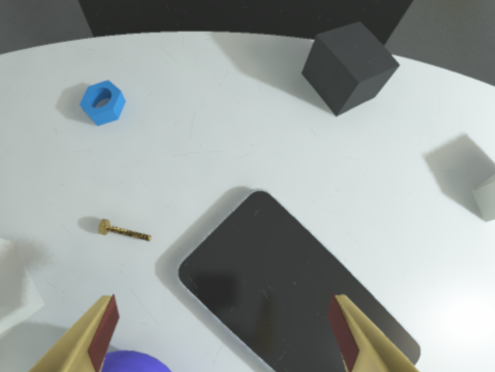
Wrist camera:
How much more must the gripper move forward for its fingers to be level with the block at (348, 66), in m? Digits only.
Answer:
0.105
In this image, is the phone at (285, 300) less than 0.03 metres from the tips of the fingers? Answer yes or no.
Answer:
no
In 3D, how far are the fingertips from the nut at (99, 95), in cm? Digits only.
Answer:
17.0
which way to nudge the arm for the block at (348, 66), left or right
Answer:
right
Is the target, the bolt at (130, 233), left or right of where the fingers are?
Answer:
left
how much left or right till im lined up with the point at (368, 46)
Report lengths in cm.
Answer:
9.4 to the right
